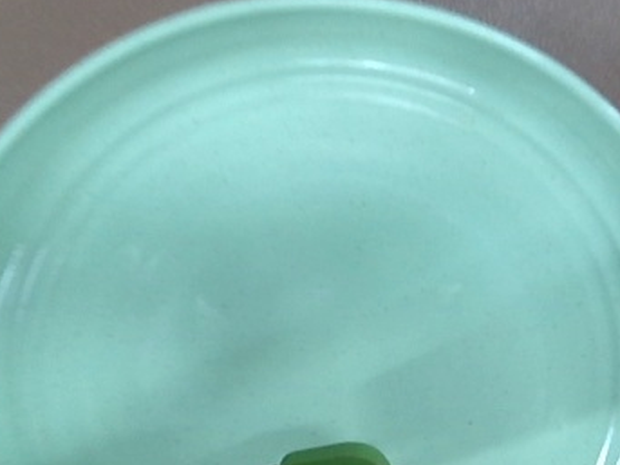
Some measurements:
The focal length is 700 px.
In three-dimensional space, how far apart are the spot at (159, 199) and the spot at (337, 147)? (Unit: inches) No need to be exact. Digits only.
2
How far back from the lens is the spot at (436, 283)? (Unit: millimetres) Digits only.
181
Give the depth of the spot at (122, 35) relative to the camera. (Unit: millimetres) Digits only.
182
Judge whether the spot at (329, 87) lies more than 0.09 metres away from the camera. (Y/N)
Y
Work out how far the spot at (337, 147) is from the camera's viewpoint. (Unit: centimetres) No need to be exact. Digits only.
18
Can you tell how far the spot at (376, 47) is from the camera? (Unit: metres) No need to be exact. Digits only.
0.16
